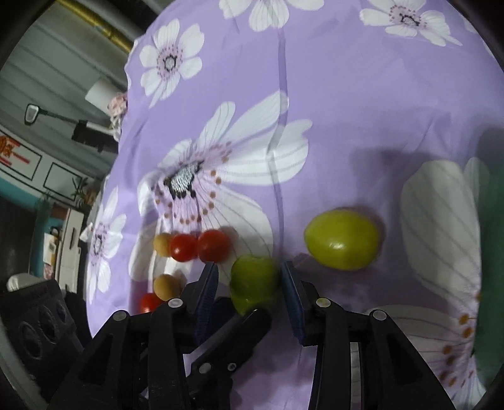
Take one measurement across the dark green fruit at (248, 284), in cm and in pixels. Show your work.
Real size: about 2.9 cm
Edges: (229, 284), (278, 284)
Apparent size = 278 - 229 = 49 px
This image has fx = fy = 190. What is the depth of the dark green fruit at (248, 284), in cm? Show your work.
Distance from the camera = focal length * real size / apparent size = 190 * 2.9 / 49 = 11.2 cm
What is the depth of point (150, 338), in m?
0.050
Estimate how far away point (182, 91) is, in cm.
33.9
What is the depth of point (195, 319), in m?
0.067
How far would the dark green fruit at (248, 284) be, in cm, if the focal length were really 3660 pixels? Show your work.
Distance from the camera = focal length * real size / apparent size = 3660 * 2.9 / 49 = 216.6 cm
